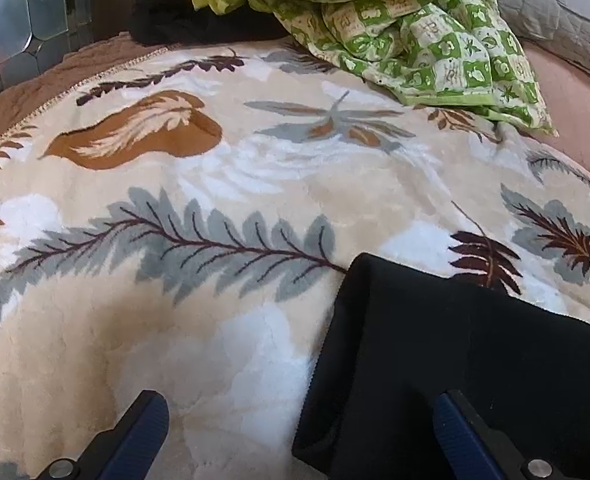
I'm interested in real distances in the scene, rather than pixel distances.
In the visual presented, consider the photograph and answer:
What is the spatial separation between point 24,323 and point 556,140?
27.63 inches

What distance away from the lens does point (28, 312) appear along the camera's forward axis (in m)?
0.147

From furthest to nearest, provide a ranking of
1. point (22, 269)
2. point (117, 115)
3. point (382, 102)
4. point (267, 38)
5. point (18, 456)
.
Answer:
point (267, 38) > point (382, 102) > point (117, 115) > point (22, 269) > point (18, 456)

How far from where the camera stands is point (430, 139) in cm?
32.3

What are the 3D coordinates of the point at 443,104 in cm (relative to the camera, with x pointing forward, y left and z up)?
(39.1, -17.8, 17.1)

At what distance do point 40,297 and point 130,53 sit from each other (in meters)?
0.408

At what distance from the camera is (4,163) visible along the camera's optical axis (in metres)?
0.230

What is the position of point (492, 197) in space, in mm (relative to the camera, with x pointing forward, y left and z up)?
(292, -179, 44)

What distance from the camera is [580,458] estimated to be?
113 mm

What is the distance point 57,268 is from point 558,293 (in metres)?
0.343

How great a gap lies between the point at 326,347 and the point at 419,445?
6.0 centimetres

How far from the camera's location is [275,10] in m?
0.441

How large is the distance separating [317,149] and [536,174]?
0.281 m

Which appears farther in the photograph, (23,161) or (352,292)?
(23,161)

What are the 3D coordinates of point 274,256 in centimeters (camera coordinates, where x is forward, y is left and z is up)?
(19.2, 1.1, -0.9)

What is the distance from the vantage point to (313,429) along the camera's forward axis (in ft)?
0.429

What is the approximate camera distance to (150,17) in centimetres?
43.0

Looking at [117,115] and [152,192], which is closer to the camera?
[152,192]

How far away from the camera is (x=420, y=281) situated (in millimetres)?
167

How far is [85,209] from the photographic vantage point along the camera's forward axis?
0.661ft

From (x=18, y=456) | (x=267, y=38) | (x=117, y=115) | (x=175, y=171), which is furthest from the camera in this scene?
(x=267, y=38)

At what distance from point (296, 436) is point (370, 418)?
0.103 feet

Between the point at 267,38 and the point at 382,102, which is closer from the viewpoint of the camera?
the point at 382,102
